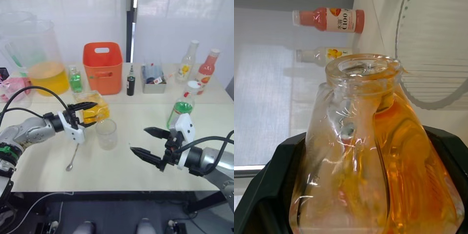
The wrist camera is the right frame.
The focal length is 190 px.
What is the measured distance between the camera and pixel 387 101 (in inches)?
3.20

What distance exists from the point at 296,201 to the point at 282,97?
33.59 inches

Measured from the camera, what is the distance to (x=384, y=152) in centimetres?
6.9

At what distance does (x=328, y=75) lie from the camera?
0.086 metres

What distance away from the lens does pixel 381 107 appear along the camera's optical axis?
0.259ft

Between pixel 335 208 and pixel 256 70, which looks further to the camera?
pixel 256 70

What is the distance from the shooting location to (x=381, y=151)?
70 mm

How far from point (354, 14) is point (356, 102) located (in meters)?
0.527

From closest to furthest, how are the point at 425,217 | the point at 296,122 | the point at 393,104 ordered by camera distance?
the point at 425,217, the point at 393,104, the point at 296,122

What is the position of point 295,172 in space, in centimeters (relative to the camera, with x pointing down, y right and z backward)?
(2.0, -2.0, -6.8)

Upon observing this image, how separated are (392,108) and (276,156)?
0.163 ft

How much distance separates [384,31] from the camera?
38.7 centimetres

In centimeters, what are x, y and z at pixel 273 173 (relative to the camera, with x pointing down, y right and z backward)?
(1.8, -2.5, -6.2)

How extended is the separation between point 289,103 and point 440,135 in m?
0.837

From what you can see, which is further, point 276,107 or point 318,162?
point 276,107

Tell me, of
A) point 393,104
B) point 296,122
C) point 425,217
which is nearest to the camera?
point 425,217

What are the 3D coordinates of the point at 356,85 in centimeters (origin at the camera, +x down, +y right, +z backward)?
(-1.3, 0.2, -7.6)

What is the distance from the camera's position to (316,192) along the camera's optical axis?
0.063 m

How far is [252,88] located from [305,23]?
0.464 m

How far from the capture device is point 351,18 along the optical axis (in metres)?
0.522

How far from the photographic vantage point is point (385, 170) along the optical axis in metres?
0.066

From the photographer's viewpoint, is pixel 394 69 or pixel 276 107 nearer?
pixel 394 69

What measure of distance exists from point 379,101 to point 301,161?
1.54 inches
